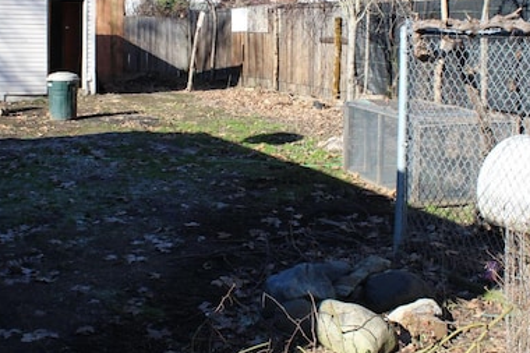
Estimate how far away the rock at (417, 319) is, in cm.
418.4
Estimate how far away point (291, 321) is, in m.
4.262
